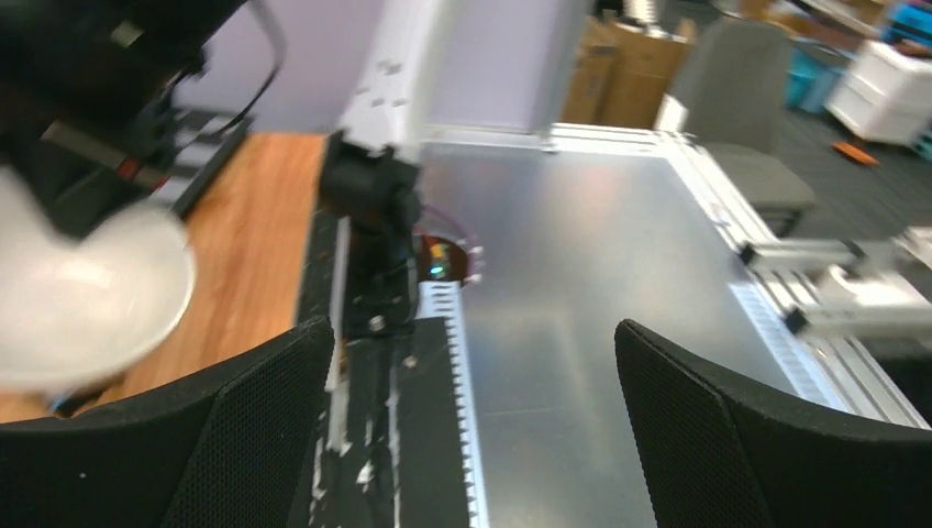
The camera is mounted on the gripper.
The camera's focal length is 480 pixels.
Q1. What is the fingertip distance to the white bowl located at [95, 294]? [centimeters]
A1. roughly 25.3 centimetres

